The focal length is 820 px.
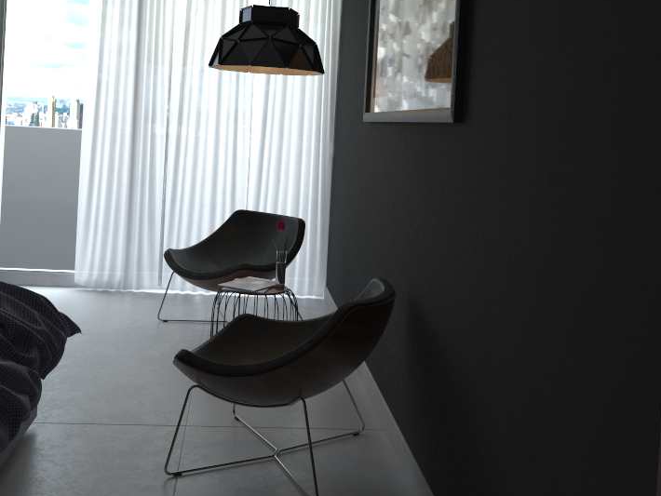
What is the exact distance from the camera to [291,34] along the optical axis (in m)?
4.01

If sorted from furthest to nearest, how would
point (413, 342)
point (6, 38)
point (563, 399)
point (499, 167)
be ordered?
1. point (6, 38)
2. point (413, 342)
3. point (499, 167)
4. point (563, 399)

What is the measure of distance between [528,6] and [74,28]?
4682 mm

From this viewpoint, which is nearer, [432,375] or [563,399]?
[563,399]

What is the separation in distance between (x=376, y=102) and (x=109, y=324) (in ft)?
7.26

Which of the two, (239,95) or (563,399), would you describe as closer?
(563,399)

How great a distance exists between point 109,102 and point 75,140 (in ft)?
1.28

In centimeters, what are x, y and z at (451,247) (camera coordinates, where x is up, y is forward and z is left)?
(0, 269, -39)

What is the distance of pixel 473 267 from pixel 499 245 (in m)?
0.25

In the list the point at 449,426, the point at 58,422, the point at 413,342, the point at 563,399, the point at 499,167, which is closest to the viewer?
the point at 563,399

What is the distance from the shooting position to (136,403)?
12.5 feet

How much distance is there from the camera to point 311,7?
5987mm

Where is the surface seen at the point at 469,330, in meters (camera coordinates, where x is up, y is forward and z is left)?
(-0.24, 2.47, -0.41)

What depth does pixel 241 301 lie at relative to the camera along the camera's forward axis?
19.8 feet

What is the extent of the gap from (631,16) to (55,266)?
539cm

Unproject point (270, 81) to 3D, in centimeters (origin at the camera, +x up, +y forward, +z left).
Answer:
(123, 601, 45)

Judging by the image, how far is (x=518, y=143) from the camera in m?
2.08

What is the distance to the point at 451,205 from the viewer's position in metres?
2.72

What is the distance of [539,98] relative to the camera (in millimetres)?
1932

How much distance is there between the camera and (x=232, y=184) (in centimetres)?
606

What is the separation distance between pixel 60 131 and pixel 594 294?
202 inches

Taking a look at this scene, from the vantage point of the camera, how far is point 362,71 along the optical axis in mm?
4821
